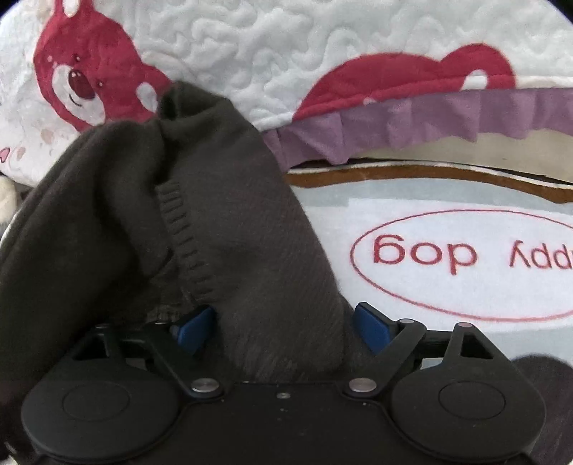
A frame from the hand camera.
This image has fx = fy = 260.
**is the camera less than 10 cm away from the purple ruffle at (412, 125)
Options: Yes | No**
No

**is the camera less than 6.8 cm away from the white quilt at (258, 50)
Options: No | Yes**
No

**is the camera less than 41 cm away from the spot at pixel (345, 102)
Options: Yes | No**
Yes

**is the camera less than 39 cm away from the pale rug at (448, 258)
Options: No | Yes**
Yes

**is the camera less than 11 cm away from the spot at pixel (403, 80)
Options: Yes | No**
No

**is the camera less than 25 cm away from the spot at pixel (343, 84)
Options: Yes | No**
Yes

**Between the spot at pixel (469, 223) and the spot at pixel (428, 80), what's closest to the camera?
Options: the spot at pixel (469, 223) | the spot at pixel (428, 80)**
the spot at pixel (428, 80)

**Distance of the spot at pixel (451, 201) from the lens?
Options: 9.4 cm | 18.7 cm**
18.7 cm

